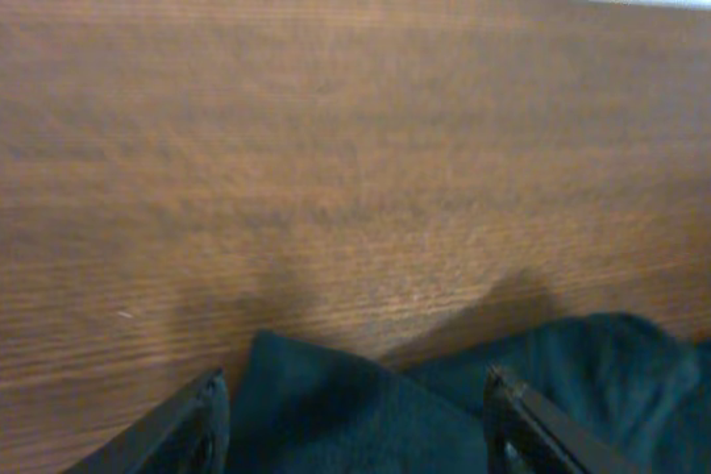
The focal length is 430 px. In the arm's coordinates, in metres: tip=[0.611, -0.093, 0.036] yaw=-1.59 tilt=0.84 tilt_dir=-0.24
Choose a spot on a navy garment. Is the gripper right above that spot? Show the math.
Navy garment: pixel (674, 399)
Spot straight below the gripper: (329, 391)
Gap right in the picture ≈ 0.127 m
Gap up in the picture ≈ -0.002 m
Picture right, in the arm's axes = (cos(yaw), sin(yaw)) = (cos(-1.59), sin(-1.59)) = (-0.019, -1.000)
Picture up, in the arm's axes = (-sin(yaw), cos(yaw)) = (1.000, -0.019)
Move = gap right · picture right + gap up · picture up = 0.127 · (-0.019, -1.000) + (-0.002) · (1.000, -0.019) = (-0.004, -0.127) m
Target = tip + move = (0.611, -0.093) + (-0.004, -0.127) = (0.607, -0.220) m
Distance to move = √((-0.004)² + (-0.127)²) = 0.127 m
Lined up (within 0.02 m)? 0.127 ≥ 0.02, so no
